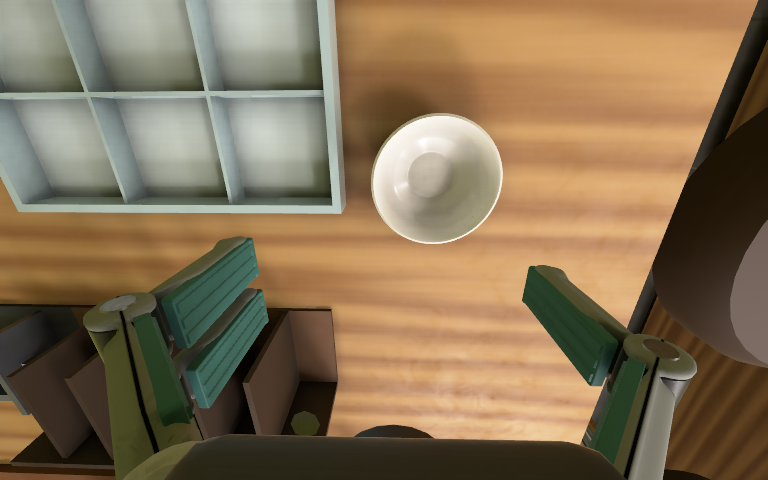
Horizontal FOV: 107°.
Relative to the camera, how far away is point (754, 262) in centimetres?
30.5

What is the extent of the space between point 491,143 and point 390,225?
0.096 meters

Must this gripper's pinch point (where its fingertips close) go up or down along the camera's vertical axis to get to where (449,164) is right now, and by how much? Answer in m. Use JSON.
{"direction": "up", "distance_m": 0.085}

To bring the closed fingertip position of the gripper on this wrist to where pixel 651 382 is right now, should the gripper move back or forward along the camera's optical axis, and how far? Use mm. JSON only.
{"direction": "back", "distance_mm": 62}

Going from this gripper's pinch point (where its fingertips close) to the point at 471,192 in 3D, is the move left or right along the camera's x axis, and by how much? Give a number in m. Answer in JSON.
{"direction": "right", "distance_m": 0.072}

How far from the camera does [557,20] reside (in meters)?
0.214

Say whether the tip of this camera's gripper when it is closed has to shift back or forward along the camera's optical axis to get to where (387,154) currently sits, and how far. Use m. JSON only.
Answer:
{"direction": "forward", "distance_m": 0.093}

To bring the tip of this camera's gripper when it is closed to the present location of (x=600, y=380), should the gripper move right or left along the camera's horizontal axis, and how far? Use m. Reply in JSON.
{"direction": "right", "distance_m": 0.063}

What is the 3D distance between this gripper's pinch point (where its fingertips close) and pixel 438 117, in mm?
131

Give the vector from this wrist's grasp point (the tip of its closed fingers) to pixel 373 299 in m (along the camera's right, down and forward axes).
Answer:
(-0.015, 0.046, 0.184)

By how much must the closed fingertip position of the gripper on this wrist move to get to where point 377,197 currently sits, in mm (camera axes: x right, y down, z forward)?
(-9, -53, 93)

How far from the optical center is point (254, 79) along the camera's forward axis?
0.231 m

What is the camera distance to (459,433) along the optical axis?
1.298ft

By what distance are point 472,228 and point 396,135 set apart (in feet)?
0.309

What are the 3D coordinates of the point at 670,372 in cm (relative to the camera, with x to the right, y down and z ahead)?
(7.2, 3.3, 7.2)

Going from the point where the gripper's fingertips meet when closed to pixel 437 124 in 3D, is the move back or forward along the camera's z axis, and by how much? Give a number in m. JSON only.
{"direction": "forward", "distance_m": 0.085}

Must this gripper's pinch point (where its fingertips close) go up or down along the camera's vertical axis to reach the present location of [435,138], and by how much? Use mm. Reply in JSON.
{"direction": "up", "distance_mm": 103}

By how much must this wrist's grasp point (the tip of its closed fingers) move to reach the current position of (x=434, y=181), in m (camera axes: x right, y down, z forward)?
(0.042, -0.072, 0.125)

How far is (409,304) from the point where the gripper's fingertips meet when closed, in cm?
19.4

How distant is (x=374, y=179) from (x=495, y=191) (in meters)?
0.094
